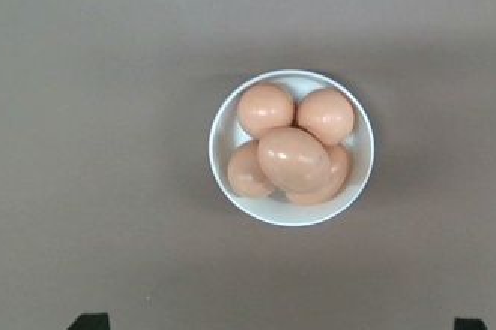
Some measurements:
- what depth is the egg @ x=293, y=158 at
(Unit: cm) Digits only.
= 39.2
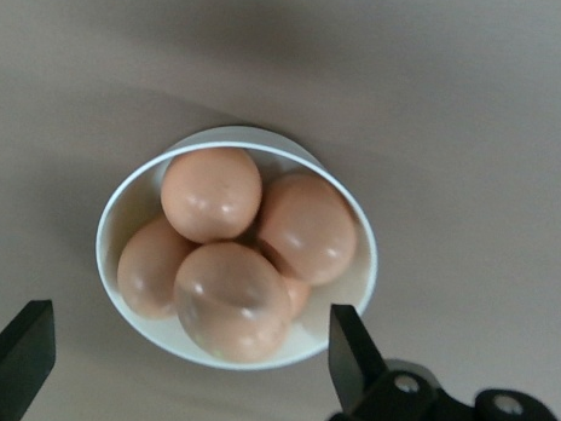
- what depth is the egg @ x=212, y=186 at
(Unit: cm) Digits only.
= 17.9
